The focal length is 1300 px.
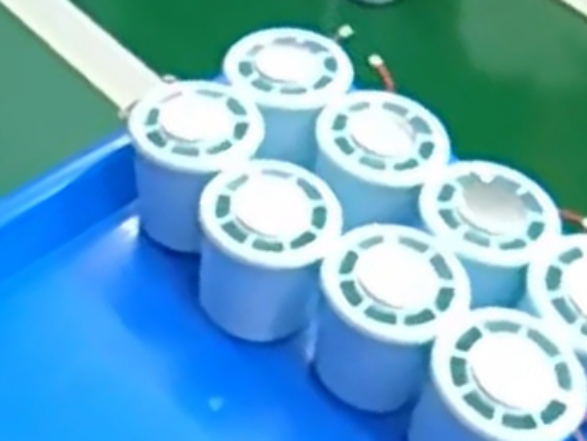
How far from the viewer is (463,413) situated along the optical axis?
0.485m

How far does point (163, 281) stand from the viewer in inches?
23.35

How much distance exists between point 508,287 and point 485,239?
0.072 feet

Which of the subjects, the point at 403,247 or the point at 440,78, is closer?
the point at 403,247

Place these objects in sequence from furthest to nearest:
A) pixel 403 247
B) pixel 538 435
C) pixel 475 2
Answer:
1. pixel 475 2
2. pixel 403 247
3. pixel 538 435

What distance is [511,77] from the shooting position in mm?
1437

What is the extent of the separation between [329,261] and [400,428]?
0.249 ft

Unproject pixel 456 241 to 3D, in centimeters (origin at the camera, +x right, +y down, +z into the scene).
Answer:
(6.6, 0.8, 53.9)

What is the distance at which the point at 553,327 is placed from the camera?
1.680 feet

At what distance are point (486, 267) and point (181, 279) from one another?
0.140 meters

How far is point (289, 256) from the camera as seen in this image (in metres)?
0.522

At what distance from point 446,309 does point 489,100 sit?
0.968 meters

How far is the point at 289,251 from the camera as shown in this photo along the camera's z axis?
0.523 m

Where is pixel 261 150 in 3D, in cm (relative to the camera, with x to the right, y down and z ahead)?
(-1.4, -3.1, 57.2)

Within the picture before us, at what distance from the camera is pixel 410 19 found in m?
1.414

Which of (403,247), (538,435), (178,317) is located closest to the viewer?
(538,435)

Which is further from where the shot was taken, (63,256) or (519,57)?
(519,57)

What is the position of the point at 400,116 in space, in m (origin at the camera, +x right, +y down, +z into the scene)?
(0.048, -0.047, 0.591)

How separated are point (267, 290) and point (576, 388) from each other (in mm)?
128

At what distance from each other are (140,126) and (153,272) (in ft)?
0.235

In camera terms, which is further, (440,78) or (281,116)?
(440,78)

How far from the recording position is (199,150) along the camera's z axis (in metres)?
0.551

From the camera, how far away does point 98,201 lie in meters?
0.591
